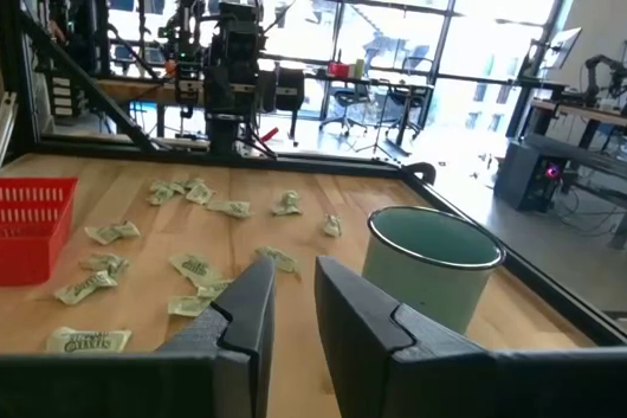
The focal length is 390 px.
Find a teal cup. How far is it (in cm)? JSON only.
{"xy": [432, 246], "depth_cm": 37.2}
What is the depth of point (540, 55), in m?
3.406
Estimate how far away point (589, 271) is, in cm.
231.2
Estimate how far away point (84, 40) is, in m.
2.026
